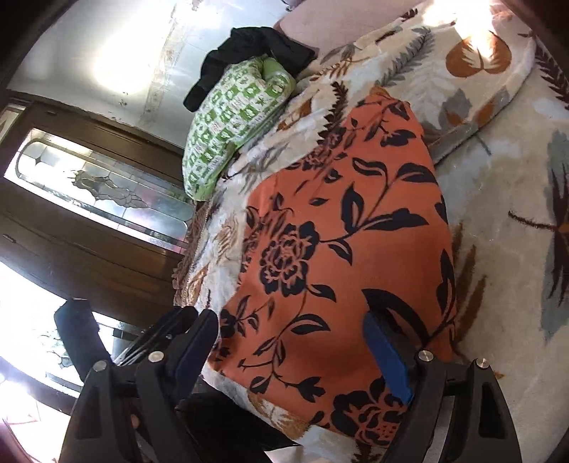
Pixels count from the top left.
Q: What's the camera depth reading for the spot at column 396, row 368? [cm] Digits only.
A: 6.8
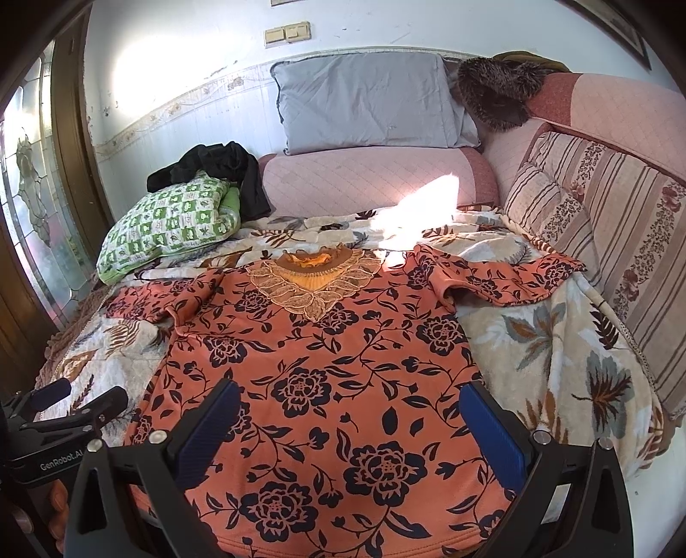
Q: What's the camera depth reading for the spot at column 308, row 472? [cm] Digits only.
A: 22.3
